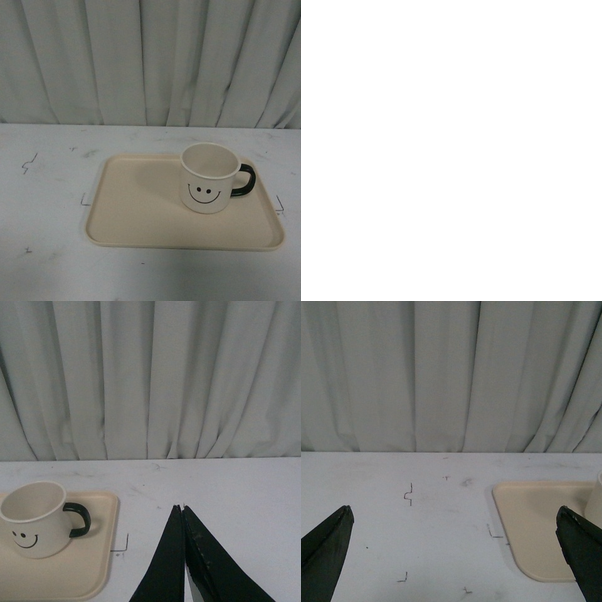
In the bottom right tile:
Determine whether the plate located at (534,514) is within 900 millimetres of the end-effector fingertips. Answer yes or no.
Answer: Yes
